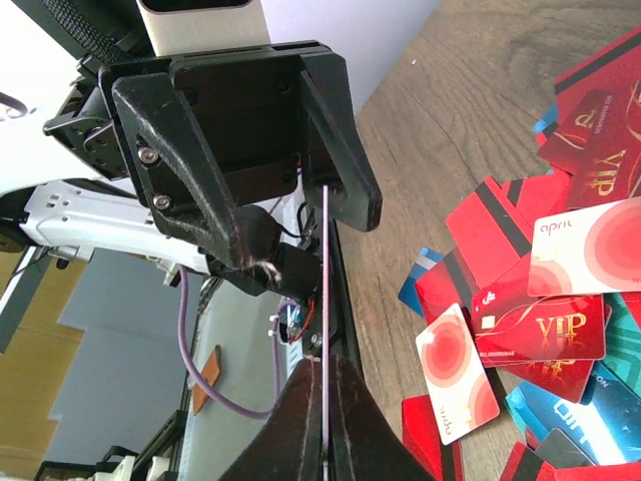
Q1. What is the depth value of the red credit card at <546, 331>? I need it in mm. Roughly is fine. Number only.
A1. 225

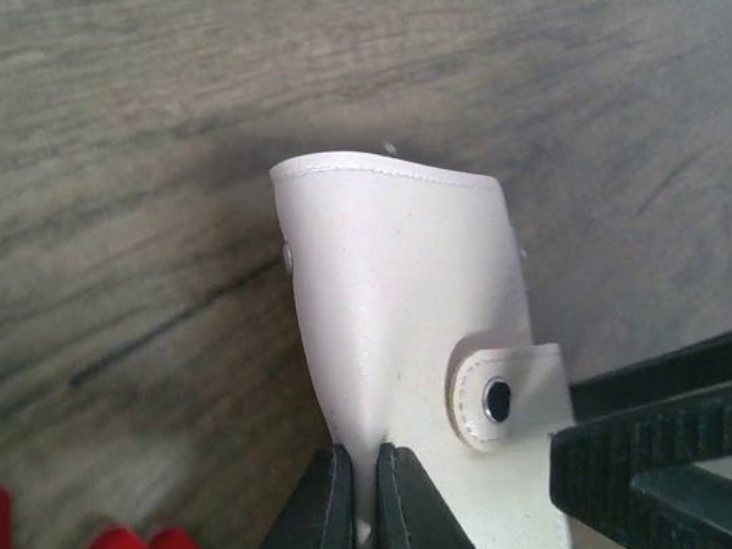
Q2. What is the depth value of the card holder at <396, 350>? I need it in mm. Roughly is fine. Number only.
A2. 99

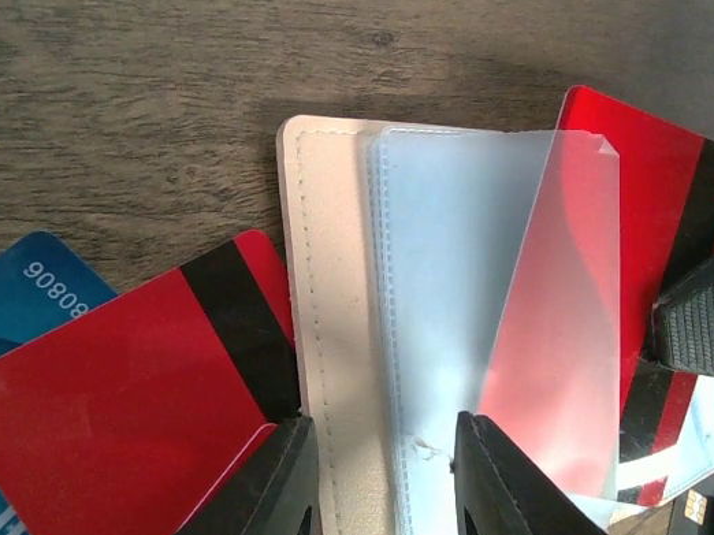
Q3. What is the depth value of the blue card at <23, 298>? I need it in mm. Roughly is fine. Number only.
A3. 84

